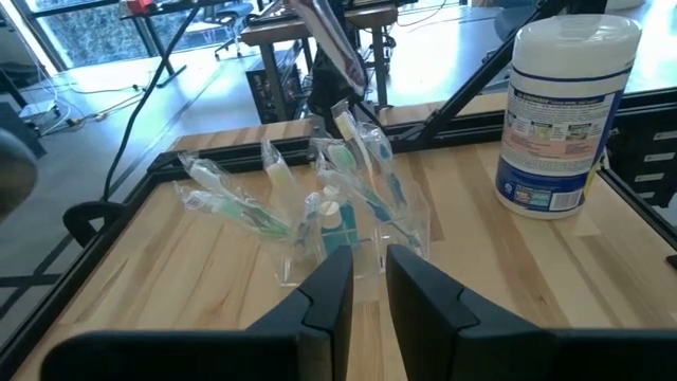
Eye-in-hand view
Lining up the fingers on the large white round container located at (574, 48) means moving them 201 mm right and 75 mm up.
Only counting the approach direction, the large white round container located at (574, 48) is forward of the fingertip plane by 237 mm.
